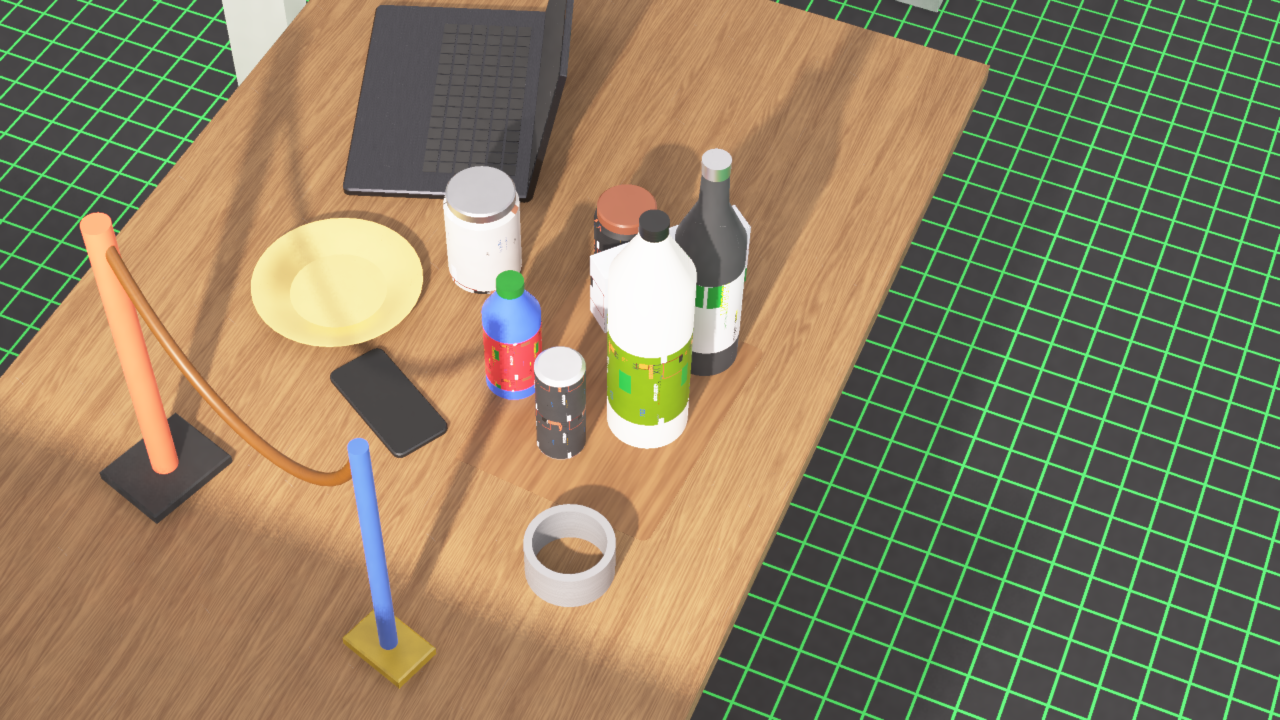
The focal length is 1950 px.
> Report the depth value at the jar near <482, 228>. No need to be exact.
7 ft
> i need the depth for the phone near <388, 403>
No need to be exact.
7 ft
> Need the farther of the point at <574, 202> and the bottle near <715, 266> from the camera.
the point at <574, 202>
